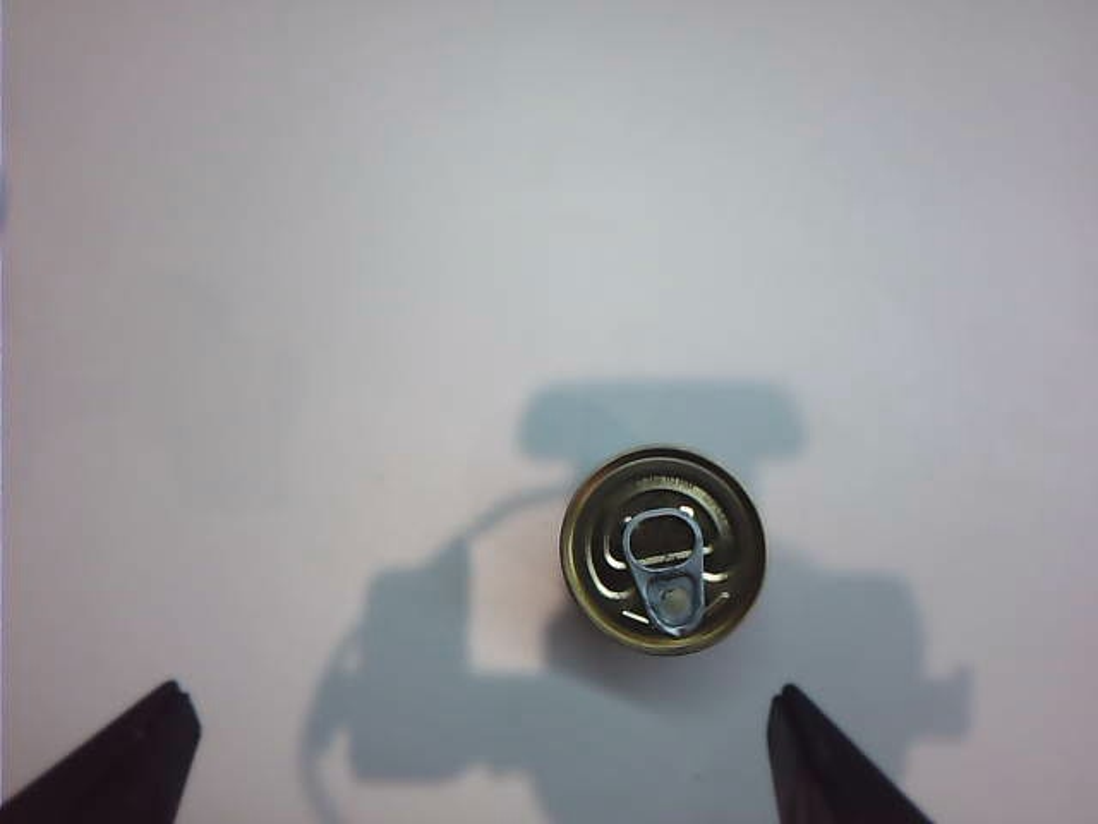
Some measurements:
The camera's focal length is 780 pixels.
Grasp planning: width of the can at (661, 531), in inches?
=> Around 2.1 in.
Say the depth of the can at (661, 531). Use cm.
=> Around 20.5 cm.
